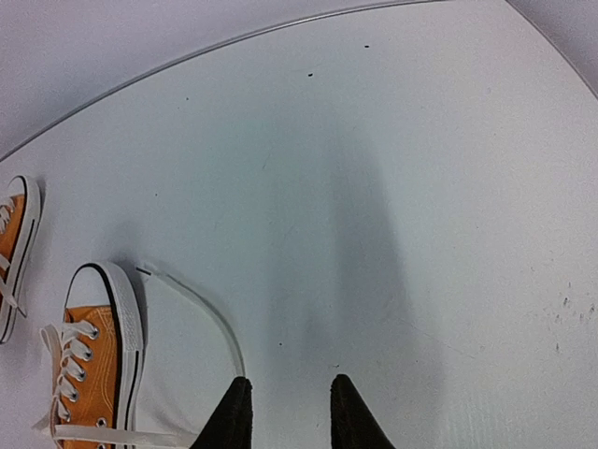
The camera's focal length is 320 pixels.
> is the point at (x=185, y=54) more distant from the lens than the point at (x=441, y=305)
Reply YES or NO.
YES
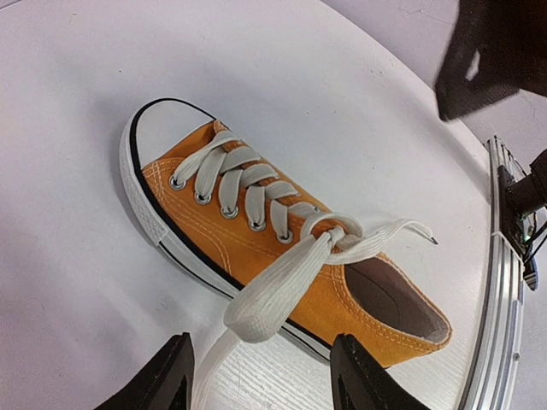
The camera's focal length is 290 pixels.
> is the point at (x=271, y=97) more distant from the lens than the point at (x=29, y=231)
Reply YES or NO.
YES
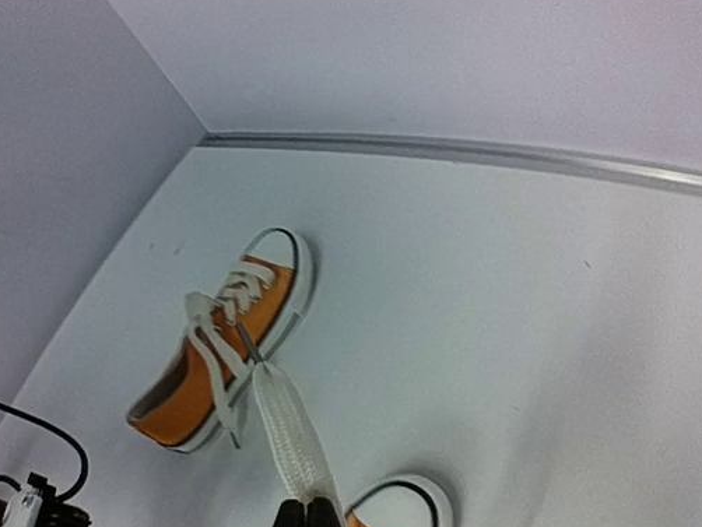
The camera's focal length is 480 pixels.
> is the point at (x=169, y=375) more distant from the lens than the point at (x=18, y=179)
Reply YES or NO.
NO
